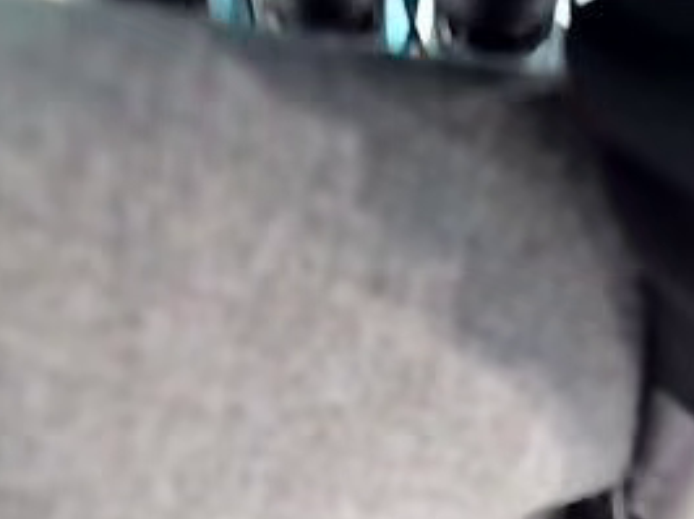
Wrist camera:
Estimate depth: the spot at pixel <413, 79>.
0.071 metres

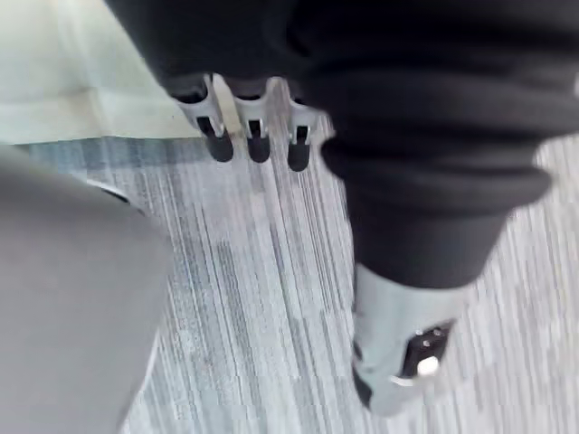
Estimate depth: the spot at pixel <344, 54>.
0.077 metres

